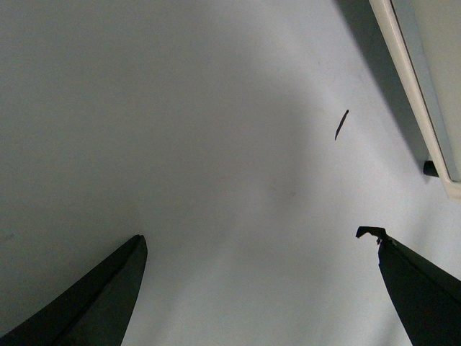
Robot, is the small thin dark scrap near column 344, row 115 under 8 centimetres from your finger tips? Yes or no? No.
